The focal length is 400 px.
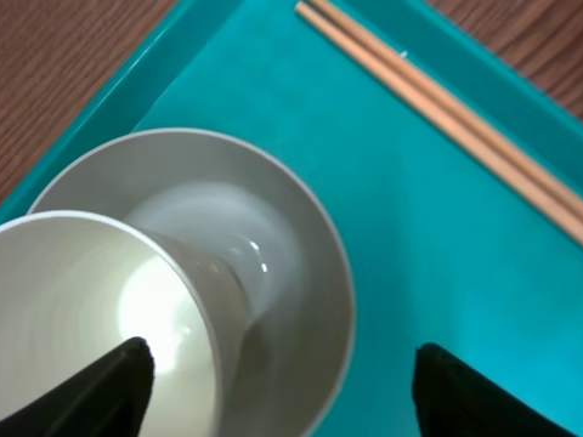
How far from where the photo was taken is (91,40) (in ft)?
0.619

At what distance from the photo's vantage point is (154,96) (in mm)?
180

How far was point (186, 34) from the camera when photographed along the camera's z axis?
174 millimetres

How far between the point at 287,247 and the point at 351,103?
7.1 centimetres

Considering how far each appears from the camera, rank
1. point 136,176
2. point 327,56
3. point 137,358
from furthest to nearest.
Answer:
point 327,56 > point 136,176 > point 137,358

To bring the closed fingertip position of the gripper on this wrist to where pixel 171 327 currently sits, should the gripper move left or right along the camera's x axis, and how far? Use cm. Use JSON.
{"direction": "left", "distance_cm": 5.0}

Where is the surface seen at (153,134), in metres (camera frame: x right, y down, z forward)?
(-0.049, -0.030, 0.138)

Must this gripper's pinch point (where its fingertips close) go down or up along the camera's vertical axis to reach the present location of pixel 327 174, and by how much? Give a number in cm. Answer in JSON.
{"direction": "up", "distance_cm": 5.4}

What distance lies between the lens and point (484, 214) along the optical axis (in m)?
0.173

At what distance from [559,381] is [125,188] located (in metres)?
0.200

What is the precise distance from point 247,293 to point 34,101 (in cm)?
13.9

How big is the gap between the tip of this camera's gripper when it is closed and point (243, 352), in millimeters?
81

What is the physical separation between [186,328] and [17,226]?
0.311ft

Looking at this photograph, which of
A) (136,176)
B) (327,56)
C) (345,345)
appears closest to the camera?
(345,345)

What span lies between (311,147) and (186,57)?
0.071 meters

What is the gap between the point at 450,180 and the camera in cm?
17.5

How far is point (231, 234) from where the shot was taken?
175 millimetres

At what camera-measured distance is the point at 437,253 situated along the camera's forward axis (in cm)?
17.4

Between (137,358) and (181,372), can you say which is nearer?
(137,358)

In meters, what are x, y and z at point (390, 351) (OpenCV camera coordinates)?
(0.043, 0.058, 0.172)

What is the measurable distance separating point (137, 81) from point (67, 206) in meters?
0.064

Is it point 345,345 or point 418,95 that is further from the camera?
point 418,95

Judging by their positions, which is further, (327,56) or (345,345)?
(327,56)

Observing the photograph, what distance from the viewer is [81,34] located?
189 mm

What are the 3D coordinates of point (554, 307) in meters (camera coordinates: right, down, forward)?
(0.113, 0.038, 0.170)

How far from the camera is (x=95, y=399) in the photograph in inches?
2.64

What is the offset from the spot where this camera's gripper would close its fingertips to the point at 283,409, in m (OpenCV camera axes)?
(0.000, 0.035, 0.047)
